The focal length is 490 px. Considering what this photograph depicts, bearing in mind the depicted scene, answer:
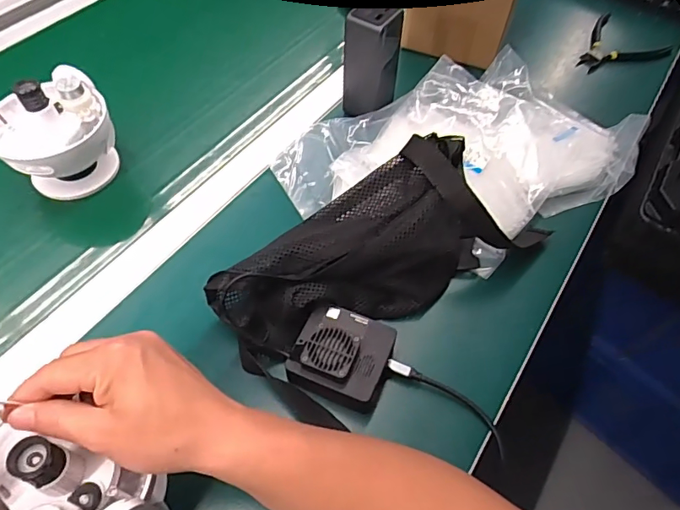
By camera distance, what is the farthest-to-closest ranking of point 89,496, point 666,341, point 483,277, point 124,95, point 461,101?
point 666,341 → point 124,95 → point 461,101 → point 483,277 → point 89,496

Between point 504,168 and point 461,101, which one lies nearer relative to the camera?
point 504,168

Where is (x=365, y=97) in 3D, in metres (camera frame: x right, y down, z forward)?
(0.031, -0.187, 0.583)

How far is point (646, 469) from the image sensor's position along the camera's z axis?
40.31 inches

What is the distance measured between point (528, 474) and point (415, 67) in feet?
2.79

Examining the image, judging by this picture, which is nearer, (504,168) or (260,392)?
(260,392)

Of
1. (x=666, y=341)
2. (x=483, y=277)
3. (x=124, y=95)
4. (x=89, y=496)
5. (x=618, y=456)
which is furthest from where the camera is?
(x=618, y=456)

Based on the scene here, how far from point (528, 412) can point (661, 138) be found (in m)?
0.59

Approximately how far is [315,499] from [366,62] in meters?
0.45

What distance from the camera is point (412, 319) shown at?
464mm

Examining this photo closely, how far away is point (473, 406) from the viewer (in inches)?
15.85

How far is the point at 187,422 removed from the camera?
0.925 feet

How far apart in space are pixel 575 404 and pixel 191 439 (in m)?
0.97

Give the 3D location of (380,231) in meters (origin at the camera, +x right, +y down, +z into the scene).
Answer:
(0.035, -0.020, 0.419)

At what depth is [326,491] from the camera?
0.949 feet

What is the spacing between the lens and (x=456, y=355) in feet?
1.45

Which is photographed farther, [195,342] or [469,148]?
[469,148]

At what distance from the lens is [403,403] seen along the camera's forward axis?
413mm

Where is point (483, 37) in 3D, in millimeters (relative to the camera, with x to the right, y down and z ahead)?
(185, -280, 630)

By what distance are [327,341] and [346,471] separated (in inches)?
4.95

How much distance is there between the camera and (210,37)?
0.75 m

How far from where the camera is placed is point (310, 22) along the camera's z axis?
0.72m

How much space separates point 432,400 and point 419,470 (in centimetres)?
10.8
